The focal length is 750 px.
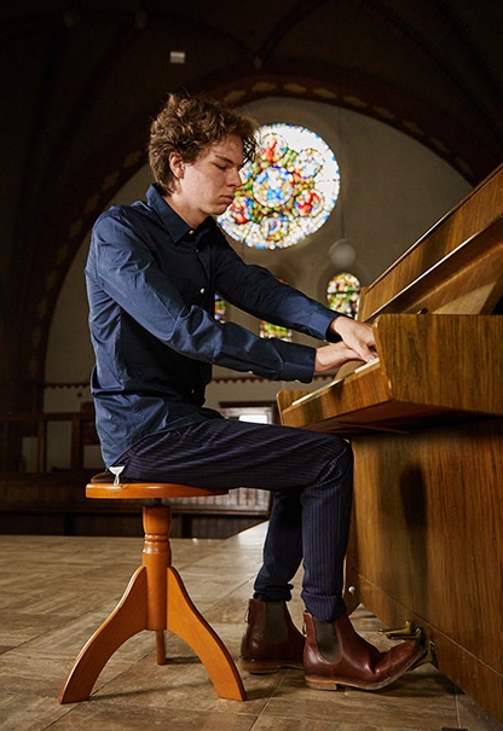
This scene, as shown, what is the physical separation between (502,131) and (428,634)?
9.82m

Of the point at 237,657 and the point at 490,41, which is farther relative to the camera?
the point at 490,41

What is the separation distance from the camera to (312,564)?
1886 mm

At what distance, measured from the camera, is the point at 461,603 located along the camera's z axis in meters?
1.89

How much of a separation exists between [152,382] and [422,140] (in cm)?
1126

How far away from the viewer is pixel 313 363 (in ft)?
6.09

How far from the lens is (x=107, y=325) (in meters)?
1.96

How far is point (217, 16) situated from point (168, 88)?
1433mm

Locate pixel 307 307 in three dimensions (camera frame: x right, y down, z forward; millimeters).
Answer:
(156, -162, 2096)

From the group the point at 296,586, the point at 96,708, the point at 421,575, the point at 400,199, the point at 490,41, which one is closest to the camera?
the point at 96,708

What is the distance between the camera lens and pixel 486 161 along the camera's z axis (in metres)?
11.2

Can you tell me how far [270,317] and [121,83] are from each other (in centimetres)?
1020

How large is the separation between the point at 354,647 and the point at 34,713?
786 millimetres

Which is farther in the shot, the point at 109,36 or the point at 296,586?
the point at 109,36

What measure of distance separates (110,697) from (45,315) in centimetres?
1142

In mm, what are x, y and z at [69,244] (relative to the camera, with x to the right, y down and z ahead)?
(-3083, -2049, 12629)

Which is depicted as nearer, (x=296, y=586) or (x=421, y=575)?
(x=421, y=575)

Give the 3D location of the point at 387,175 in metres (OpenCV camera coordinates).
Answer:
(2.24, -3.14, 12.43)

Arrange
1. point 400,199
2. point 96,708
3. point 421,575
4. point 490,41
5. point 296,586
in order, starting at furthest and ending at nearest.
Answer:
point 400,199 → point 490,41 → point 296,586 → point 421,575 → point 96,708

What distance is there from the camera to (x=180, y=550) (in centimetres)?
509

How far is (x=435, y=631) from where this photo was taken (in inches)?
82.1

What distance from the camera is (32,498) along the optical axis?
316 inches

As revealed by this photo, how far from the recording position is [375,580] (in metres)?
2.79
